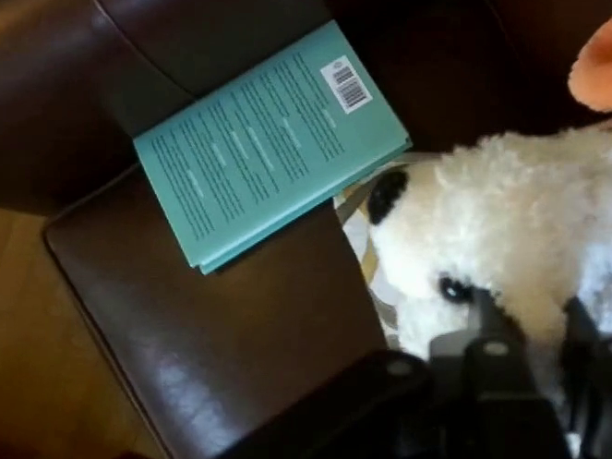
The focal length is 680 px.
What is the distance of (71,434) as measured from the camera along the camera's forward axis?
4.081ft

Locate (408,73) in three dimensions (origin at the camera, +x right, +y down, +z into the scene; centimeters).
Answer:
(10.5, -15.9, 68.5)

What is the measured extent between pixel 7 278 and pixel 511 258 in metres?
1.249

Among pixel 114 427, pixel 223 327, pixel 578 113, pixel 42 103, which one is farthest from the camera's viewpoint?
pixel 114 427

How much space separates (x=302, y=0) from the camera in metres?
0.629

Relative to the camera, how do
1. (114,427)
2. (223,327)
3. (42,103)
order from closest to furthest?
(42,103) → (223,327) → (114,427)

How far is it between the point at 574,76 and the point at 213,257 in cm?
35.6

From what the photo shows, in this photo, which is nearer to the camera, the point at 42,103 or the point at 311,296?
the point at 42,103

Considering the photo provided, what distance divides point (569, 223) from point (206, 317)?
571mm

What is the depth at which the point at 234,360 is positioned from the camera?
2.249 ft

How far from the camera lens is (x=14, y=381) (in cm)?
126.0

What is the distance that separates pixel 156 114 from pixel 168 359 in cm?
24.6

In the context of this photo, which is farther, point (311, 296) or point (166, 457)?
point (166, 457)

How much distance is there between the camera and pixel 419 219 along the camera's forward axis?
0.168 m

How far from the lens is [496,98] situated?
0.675 metres

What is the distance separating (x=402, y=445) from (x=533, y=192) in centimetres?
7.3

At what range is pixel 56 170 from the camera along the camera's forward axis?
696 millimetres

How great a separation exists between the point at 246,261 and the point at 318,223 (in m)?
0.084

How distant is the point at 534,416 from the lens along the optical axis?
9.5 centimetres

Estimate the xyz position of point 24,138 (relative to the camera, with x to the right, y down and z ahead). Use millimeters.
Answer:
(-239, -78, 621)

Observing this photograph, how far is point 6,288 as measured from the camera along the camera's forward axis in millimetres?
1264

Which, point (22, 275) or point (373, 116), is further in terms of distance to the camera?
point (22, 275)

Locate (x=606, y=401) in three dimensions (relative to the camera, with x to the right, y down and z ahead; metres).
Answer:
(0.051, 0.029, 0.110)
